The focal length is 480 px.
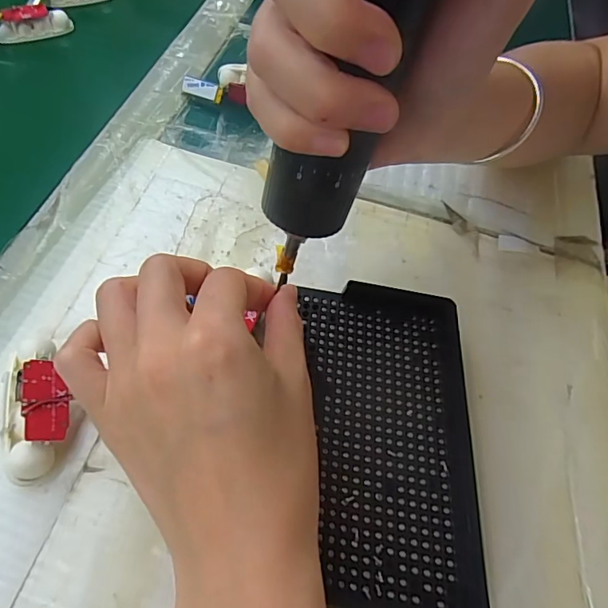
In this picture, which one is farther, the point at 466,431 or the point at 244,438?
the point at 466,431

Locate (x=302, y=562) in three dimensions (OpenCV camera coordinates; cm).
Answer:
(-0.3, 7.7, 15.7)

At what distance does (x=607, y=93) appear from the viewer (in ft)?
0.94

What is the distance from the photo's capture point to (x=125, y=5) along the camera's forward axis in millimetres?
440

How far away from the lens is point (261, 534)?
15.4cm

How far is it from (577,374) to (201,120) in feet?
0.93

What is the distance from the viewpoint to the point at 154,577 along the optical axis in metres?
0.20

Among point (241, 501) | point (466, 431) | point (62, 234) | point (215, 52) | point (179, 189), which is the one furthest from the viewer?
point (215, 52)

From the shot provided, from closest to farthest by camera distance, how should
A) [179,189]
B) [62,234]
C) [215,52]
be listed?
[62,234] < [179,189] < [215,52]

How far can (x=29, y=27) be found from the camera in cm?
36.1

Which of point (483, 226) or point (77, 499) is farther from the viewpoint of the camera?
point (483, 226)

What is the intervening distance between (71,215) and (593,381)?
0.31 metres

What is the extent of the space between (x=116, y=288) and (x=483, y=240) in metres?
0.23

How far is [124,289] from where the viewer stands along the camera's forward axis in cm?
17.8

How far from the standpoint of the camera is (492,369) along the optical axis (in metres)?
0.28

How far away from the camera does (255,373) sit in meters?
0.16

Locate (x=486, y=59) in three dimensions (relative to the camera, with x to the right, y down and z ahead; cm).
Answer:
(5.4, -7.5, 14.8)

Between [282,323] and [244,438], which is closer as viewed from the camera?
[244,438]

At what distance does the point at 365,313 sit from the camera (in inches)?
10.29

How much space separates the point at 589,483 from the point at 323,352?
136mm

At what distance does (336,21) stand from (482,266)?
0.729ft

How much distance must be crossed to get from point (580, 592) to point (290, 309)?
165mm

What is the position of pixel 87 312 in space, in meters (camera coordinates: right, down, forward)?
(-0.118, 0.004, 0.249)
